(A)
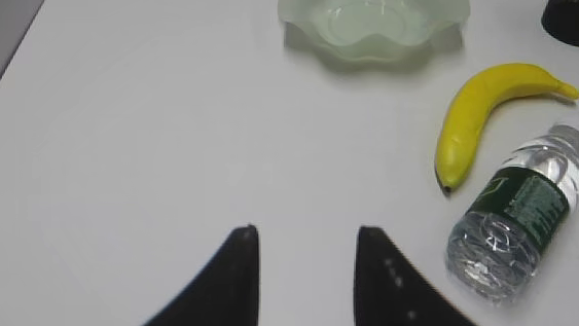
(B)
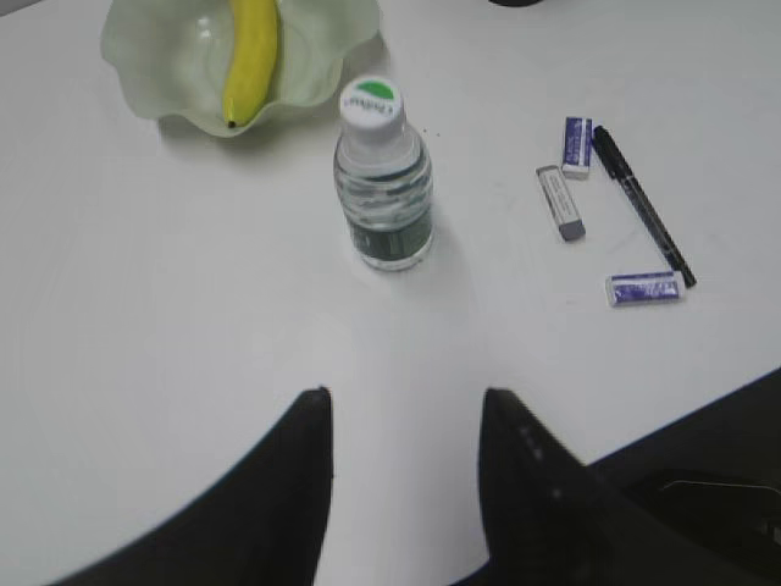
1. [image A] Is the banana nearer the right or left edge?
right
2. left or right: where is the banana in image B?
left
